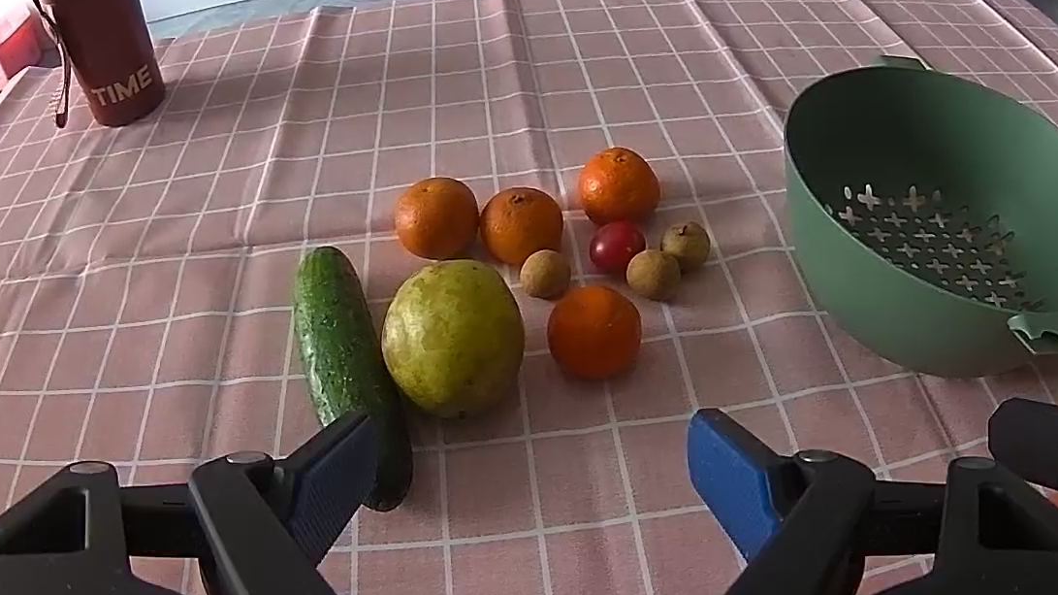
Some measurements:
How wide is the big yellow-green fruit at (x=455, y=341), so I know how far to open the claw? about 5.9 cm
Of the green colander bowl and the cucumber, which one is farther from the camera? the green colander bowl
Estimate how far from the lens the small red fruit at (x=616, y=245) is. about 36.6 cm
